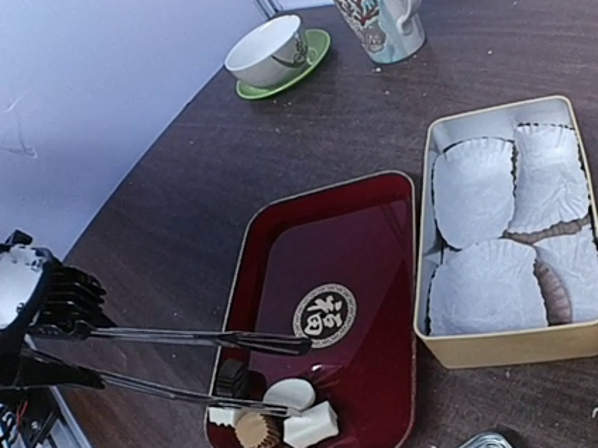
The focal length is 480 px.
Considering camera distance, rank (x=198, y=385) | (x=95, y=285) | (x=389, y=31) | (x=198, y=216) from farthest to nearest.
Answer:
(x=198, y=216) > (x=389, y=31) > (x=198, y=385) > (x=95, y=285)

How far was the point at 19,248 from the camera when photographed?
25.3 cm

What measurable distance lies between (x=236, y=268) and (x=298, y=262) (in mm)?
57

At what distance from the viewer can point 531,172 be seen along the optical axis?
0.326m

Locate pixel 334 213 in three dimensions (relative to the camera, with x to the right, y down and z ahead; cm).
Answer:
(3.3, -1.0, 43.2)

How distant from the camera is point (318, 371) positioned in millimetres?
343

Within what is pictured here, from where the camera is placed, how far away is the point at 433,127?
0.366 metres

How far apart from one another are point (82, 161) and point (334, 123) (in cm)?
43.7

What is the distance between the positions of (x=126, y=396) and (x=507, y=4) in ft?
2.035

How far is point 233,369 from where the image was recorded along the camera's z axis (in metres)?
0.357

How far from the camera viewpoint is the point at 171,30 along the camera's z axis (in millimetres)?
782

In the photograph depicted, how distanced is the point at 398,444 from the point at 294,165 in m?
0.327

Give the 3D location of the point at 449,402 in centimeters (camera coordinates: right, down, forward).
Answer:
(9.3, 11.4, 27.9)

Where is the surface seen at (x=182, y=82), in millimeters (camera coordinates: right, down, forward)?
(-212, -251, 819)

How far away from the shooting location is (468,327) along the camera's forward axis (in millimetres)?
297

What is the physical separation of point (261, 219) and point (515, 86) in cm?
27.8

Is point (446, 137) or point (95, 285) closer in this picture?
point (95, 285)

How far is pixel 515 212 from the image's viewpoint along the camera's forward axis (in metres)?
0.320

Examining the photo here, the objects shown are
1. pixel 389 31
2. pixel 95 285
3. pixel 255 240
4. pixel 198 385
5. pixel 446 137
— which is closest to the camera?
pixel 95 285

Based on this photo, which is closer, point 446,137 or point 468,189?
point 468,189

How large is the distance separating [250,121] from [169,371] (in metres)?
0.343

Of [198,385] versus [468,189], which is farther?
[198,385]

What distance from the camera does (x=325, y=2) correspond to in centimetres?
80.1
